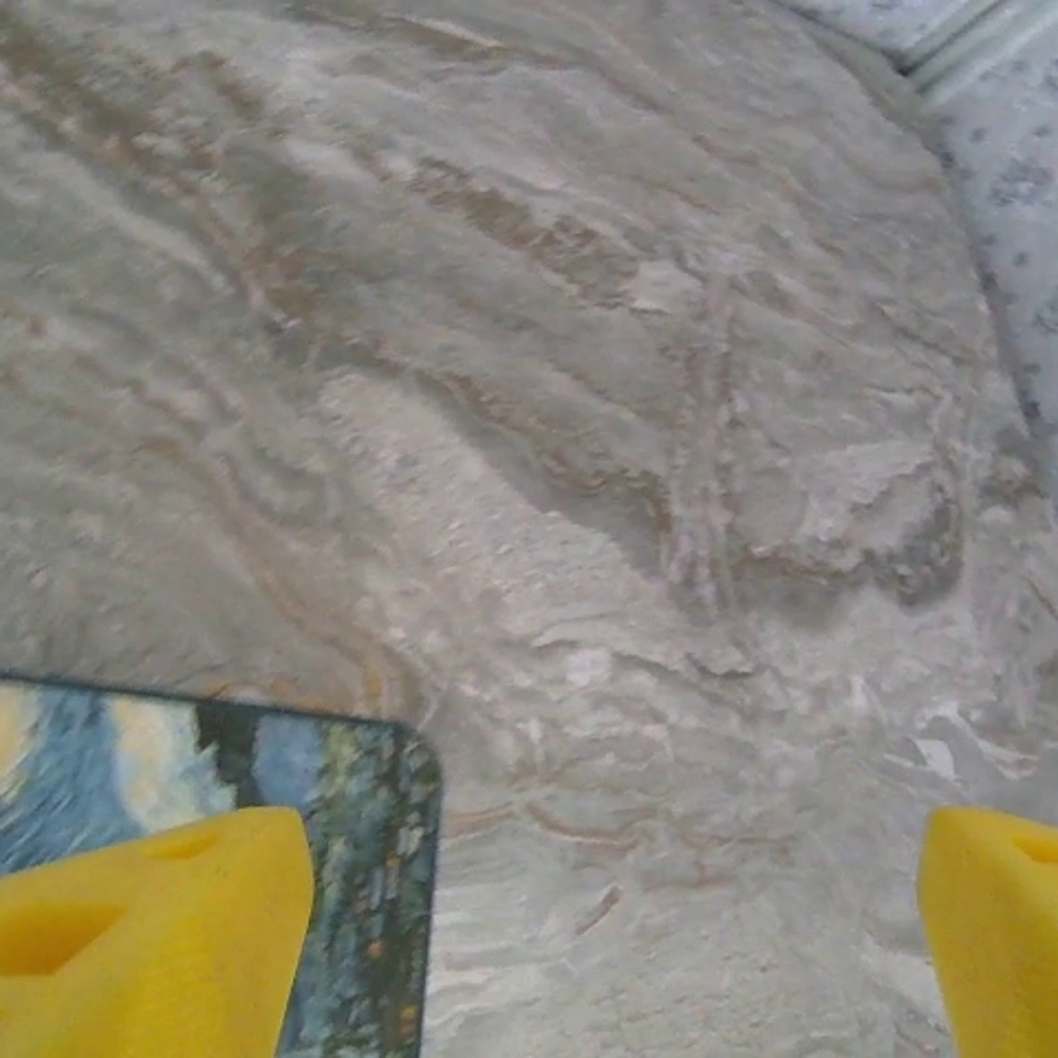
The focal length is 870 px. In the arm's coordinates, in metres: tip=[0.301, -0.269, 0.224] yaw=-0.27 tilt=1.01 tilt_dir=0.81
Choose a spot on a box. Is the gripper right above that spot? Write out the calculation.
Box: pixel (150, 774)
Spot straight below the gripper: (182, 874)
Offset right in the image ≈ -0.025 m
Offset up in the image ≈ 0.019 m
Image right, in the arm's axes = (cos(yaw), sin(yaw)) = (cos(-0.27), sin(-0.27)) = (0.964, -0.267)
Image up, in the arm's axes = (-sin(yaw), cos(yaw)) = (0.267, 0.964)
Move = offset right * image right + offset up * image up = -0.025 * (0.964, -0.267) + 0.019 * (0.267, 0.964) = (-0.019, 0.025) m
New position = tip + move = (0.301, -0.269) + (-0.019, 0.025) = (0.282, -0.244) m
Length of the move = sqrt((-0.019)^2 + 0.025^2) = 0.031 m
Lined up (within 0.02 m)? 0.031 >= 0.02, so no
